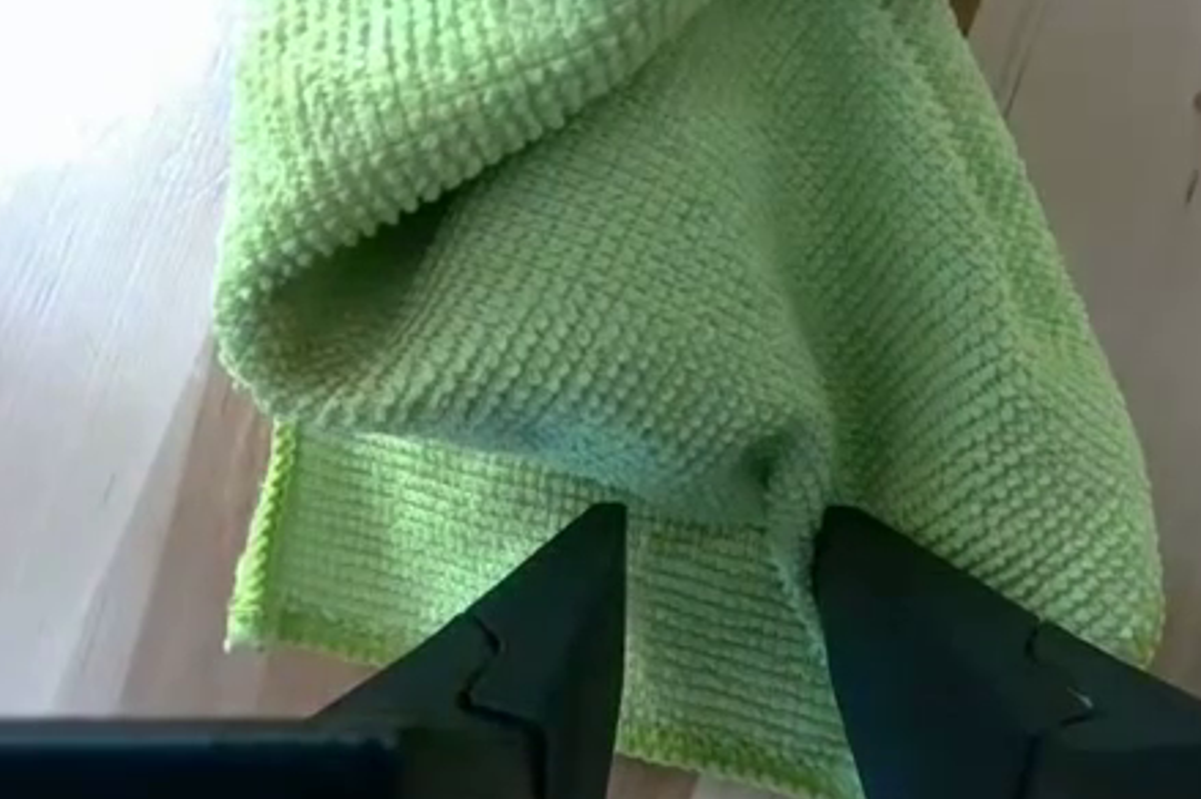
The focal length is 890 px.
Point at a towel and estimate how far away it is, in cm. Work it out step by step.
Position in the image: (718, 513)
Endpoints: (222, 355), (1103, 355)
Span in pixels = 1103 - 222 = 881 px
Actual span ~ 9.4 cm
Depth = focal length * actual span / span in pixels = 890 * 9.4 / 881 = 9.5 cm
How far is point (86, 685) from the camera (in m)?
0.119
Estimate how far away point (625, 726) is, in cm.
10.6
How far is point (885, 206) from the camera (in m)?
0.100
